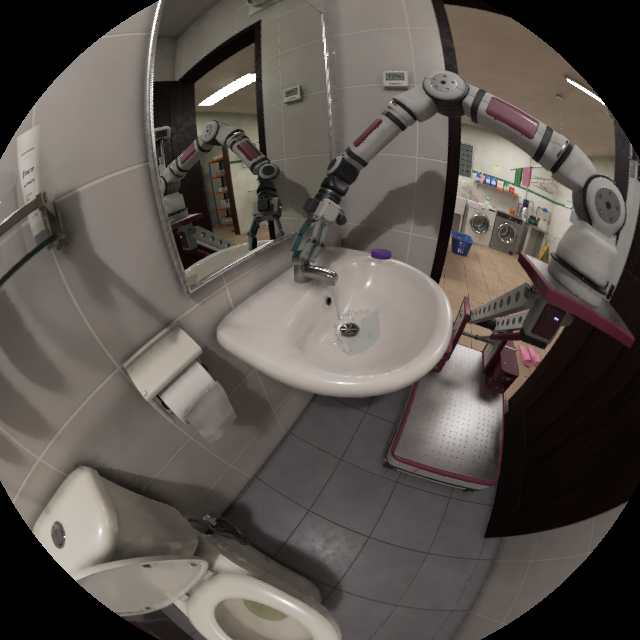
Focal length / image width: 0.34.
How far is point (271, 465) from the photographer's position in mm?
868

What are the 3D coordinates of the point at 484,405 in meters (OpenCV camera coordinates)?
(0.803, 0.417, 0.780)

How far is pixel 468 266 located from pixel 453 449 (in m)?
2.798

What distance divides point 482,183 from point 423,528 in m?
5.375

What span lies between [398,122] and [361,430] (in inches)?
48.27

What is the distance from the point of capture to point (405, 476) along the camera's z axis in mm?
782

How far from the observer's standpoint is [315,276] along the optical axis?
0.549 meters

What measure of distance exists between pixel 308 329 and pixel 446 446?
0.752 metres

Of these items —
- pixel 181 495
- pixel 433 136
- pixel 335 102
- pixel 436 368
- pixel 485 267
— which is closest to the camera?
pixel 181 495

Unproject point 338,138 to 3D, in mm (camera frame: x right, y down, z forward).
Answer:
(71, -701, 624)

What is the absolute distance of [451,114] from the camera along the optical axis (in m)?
0.255

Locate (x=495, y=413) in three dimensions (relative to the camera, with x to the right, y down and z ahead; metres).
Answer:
(0.852, 0.454, 0.732)

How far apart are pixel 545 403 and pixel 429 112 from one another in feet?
3.941

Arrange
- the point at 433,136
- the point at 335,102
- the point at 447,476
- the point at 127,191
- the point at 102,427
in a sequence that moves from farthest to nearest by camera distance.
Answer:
the point at 447,476 → the point at 335,102 → the point at 433,136 → the point at 102,427 → the point at 127,191

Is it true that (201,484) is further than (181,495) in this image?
Yes

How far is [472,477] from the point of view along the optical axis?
0.538 meters

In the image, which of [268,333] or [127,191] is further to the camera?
[268,333]

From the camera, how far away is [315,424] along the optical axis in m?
1.048

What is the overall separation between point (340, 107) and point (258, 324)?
851mm

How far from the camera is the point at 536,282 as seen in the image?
26.1 cm

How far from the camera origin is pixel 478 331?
59.69 inches

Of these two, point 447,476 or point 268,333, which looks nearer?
point 268,333

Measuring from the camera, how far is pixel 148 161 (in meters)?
0.201
